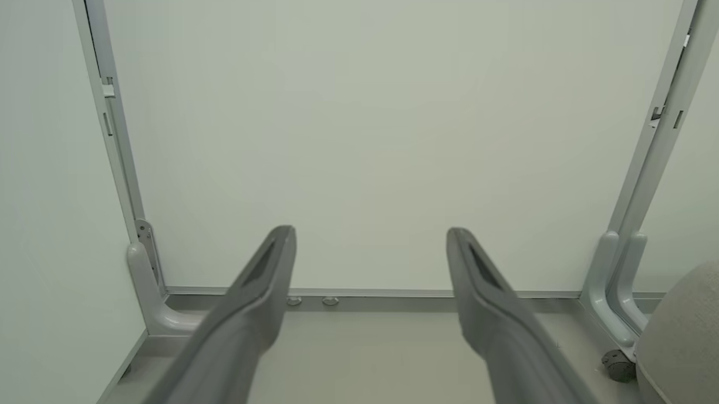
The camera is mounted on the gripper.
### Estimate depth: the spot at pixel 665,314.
Estimated at 562 mm.

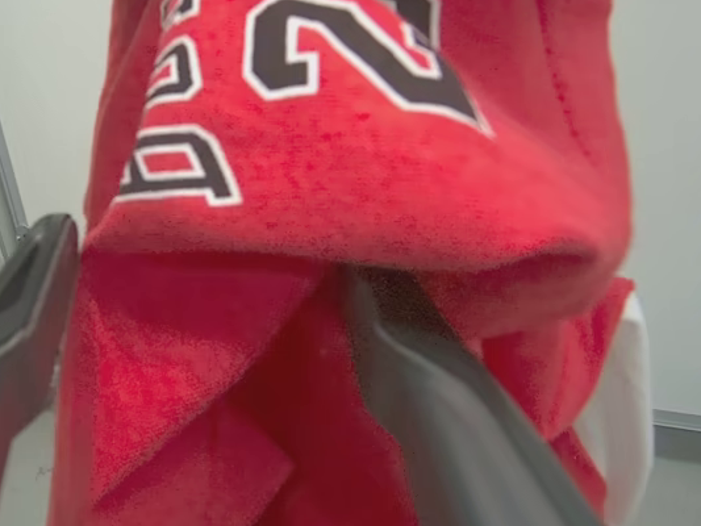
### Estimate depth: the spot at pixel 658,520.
Estimated at 732 mm.

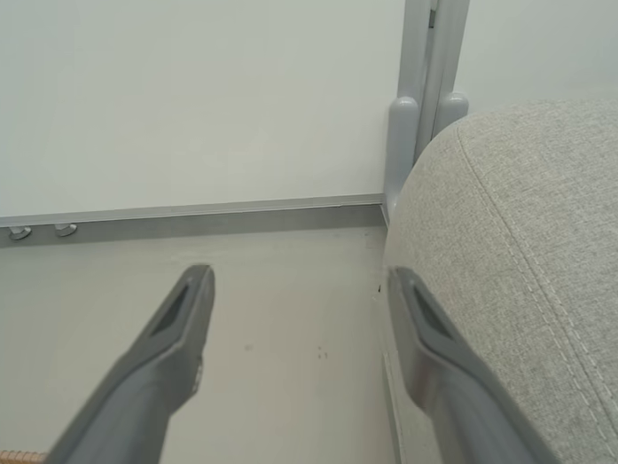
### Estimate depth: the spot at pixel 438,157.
Estimated at 335 mm.

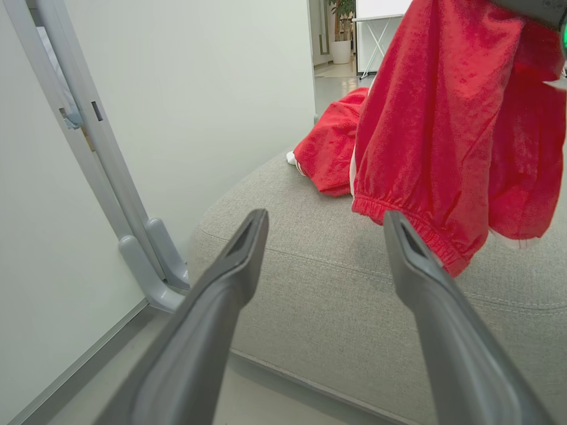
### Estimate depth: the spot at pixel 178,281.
Estimated at 693 mm.

